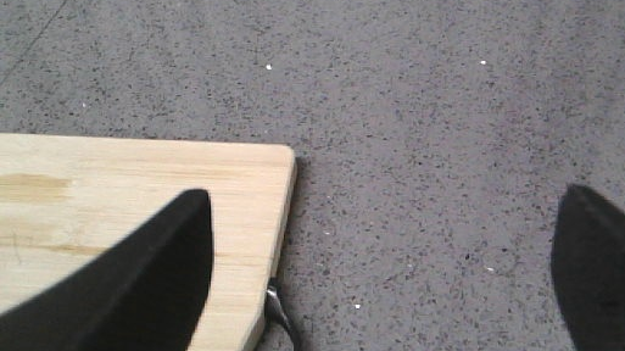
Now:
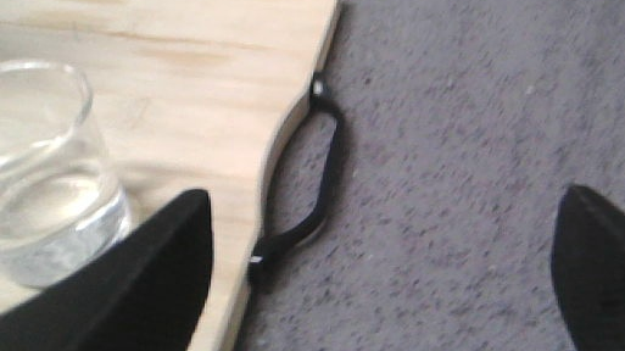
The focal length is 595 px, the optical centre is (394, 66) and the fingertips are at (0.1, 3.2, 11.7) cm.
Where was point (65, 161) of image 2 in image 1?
out of view
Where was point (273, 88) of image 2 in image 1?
[225, 314]
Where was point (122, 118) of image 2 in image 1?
out of view
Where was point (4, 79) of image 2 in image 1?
out of view
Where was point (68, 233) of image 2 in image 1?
out of view
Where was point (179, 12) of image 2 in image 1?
[127, 208]
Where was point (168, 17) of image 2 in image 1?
[115, 217]
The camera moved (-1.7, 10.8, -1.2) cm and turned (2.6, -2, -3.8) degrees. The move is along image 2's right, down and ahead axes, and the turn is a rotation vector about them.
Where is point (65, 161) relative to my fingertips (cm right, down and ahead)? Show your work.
Same point in image 1: out of view, so can't triangulate
Depth by eye: about 17.6 cm
Right of the camera = (x - centre x) * depth / focal length = (65 - 394) * 17.6 / 595 = -9.7 cm
Down from the camera = (y - centre y) * depth / focal length = (161 - 66) * 17.6 / 595 = 2.8 cm
From the fingertips = (right, down, depth) - fingertips = (-9.7, 2.8, 17.6) - (0.1, 3.2, 11.7) = (-9.8, -0.4, 5.9) cm
Between the fingers? no
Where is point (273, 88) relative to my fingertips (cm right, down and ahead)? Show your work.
Same point in image 1: (225, 314)
Lens distortion: small
Without the rotation = (225, 314) rotated by (-2.6, 2, 3.8) degrees = (227, 332)
Disparity in y = 332 - 88 = 244 px
Pixels from centre = 332 - 66 = 266 px
Depth = (focal length * move down - pixels from centre * move ahead) / disparity = (595 * 10.8 - 266 * (-1.2)) / 244 = (6426 - (-319.2)) / 244 = 6745.2 / 244 = 27.6 cm
Right of the camera = (x - centre x) * depth / focal length = (273 - 394) * 27.6 / 595 = -5.6 cm
Down from the camera = (y - centre y) * depth / focal length = (88 - 66) * 27.6 / 595 = 1.0 cm
From the fingertips = (right, down, depth) - fingertips = (-5.6, 1.0, 27.6) - (0.1, 3.2, 11.7) = (-5.7, -2.2, 15.9) cm
Between the fingers? no
